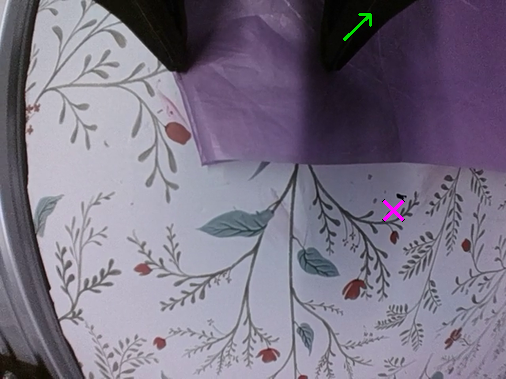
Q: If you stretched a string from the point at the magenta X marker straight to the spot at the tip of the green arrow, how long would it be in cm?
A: 8.8 centimeters
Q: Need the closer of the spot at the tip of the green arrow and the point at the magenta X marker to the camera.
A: the spot at the tip of the green arrow
